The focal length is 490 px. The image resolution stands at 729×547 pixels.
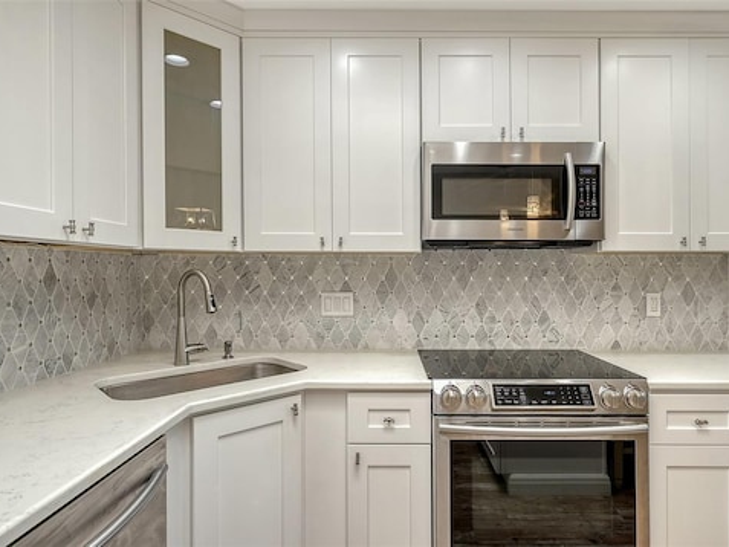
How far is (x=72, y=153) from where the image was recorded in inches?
58.2

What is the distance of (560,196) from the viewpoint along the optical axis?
206cm

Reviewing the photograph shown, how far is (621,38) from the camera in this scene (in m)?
2.10

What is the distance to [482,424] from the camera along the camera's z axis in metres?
1.78

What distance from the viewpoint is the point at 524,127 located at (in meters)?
2.11

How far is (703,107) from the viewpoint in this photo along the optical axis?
2083 mm

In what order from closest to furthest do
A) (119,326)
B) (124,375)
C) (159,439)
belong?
1. (159,439)
2. (124,375)
3. (119,326)

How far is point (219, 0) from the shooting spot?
2.04 meters

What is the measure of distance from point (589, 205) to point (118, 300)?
2.17 m

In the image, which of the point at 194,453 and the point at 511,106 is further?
the point at 511,106

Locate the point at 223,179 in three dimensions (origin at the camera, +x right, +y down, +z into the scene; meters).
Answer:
(-0.60, -0.40, 2.10)

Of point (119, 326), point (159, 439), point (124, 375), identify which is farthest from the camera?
point (119, 326)

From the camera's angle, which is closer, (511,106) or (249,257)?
(511,106)

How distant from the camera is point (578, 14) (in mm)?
2085

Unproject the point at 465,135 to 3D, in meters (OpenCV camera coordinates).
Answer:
(0.44, -0.61, 2.12)

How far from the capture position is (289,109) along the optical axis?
2.15m

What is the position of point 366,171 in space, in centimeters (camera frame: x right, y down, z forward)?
(1, -45, 214)

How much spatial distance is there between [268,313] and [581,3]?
79.2 inches

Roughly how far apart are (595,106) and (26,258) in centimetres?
233

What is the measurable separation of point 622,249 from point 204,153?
6.07ft

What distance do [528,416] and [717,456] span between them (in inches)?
28.3

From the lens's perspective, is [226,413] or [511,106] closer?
[226,413]

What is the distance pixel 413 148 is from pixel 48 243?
141cm
